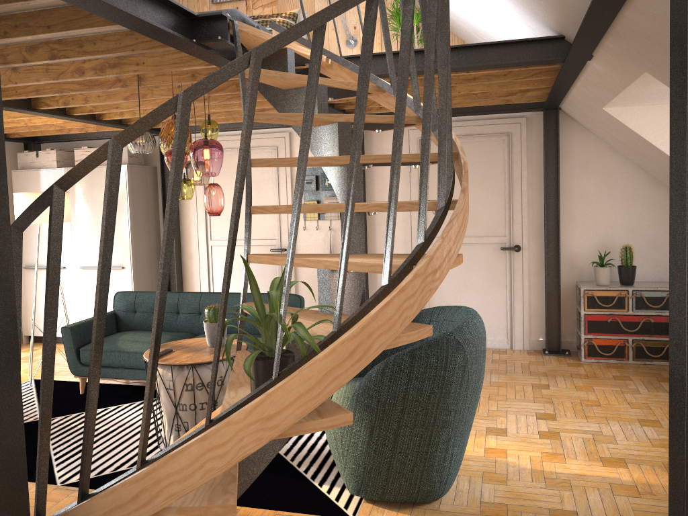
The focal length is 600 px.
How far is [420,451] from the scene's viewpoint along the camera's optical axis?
293cm

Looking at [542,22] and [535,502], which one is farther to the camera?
[542,22]

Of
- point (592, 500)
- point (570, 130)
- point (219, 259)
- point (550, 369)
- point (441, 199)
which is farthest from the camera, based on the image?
point (219, 259)

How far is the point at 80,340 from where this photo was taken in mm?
5023

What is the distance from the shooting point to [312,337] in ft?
6.64

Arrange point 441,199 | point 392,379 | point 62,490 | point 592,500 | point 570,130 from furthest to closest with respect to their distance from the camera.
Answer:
point 570,130, point 62,490, point 592,500, point 392,379, point 441,199

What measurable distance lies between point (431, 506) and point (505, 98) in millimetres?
3631

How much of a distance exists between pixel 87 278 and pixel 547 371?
4.87 metres

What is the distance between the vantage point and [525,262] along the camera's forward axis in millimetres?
5891

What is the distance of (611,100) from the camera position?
13.4ft

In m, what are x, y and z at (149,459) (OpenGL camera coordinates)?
(-0.62, -0.72, -1.90)

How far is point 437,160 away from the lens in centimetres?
288

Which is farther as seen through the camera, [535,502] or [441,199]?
[535,502]

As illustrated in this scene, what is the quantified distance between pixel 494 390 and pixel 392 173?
10.5 ft

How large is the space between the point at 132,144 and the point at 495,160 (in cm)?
351

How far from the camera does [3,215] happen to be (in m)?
1.75

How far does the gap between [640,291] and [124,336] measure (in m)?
4.53

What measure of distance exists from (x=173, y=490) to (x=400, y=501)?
1.58 meters

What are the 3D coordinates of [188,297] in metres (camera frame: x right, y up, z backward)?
(-1.39, -0.58, -5.31)

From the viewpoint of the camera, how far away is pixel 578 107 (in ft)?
16.5

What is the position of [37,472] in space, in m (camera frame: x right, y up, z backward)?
(-1.04, -0.81, -2.01)

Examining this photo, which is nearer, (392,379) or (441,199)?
(441,199)

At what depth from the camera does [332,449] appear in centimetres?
318
